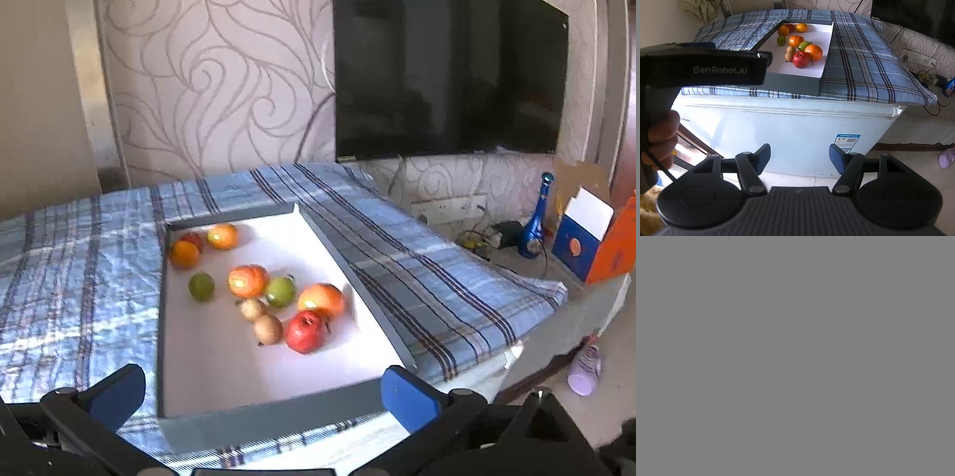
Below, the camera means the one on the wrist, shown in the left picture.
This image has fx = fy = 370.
Question: Depth to the green fruit at [200, 286], please. Use centimeters.
Answer: The range from the camera to the green fruit at [200, 286] is 36.3cm.

Question: Please identify which of the blue bottle at [534, 220] and the tan pear-shaped fruit at [267, 328] is nearest the camera.
Answer: In this photo, of the blue bottle at [534, 220] and the tan pear-shaped fruit at [267, 328], the one closer to the camera is the tan pear-shaped fruit.

Question: How far back from the lens is the wall-mounted TV at [452, 68]? Use centimeters.
Answer: Looking through the camera, the wall-mounted TV at [452, 68] is about 69.8cm away.

Question: What's the distance from my viewpoint to the red apple at [304, 331]? Use centimeters.
Answer: The depth of the red apple at [304, 331] is 28.3cm.

Question: How far should the jaws open to grab the red apple at [304, 331]? Use centimeters.
Answer: A gripper closing on the red apple at [304, 331] needs an opening of about 3.2cm.

